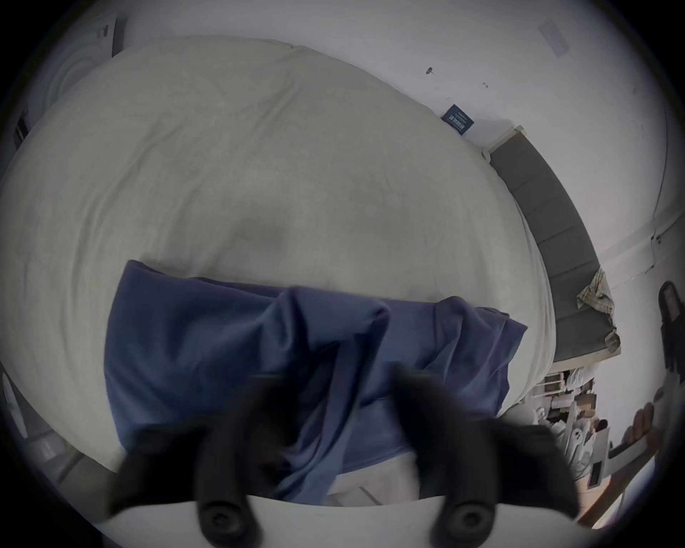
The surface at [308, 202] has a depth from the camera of 20.0 centimeters.
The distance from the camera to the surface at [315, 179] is 21.4 centimeters.
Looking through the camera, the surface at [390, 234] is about 24.2 centimeters away.
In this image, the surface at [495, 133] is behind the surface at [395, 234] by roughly 53.1 centimeters.
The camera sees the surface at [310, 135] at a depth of 23.5 centimeters.
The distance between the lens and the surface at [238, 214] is 16.1 centimeters.
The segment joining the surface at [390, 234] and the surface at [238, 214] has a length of 17.1 centimeters.
